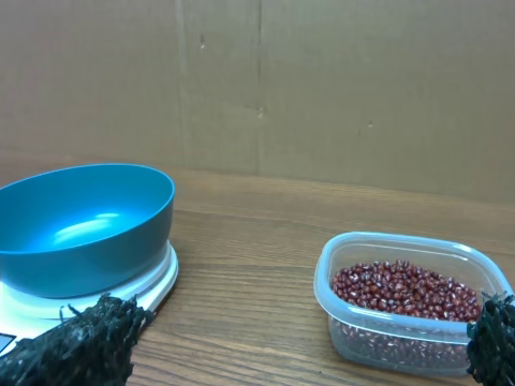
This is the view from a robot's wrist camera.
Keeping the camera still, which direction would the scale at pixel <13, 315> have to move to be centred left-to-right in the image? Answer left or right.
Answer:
right
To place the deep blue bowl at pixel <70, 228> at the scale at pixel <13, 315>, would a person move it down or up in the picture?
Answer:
down
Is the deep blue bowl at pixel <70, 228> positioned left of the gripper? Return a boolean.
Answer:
True
